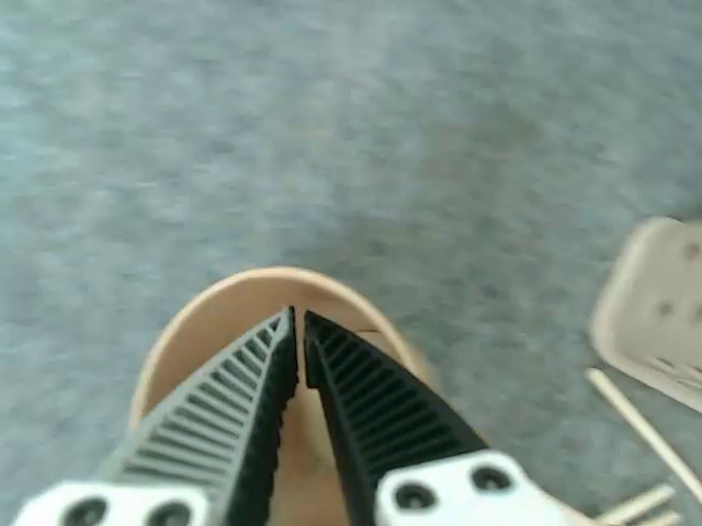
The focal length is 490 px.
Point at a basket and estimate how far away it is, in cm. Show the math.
Position in the image: (653, 297)
Endpoints: (646, 223), (646, 382)
Span in the image = 382 - 223 = 159 px
Real span ~ 6.8 cm
Depth = focal length * real span / span in the image = 490 * 6.8 / 159 = 21.0 cm
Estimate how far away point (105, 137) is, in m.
0.182
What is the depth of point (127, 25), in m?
0.183
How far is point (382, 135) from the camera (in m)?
0.195
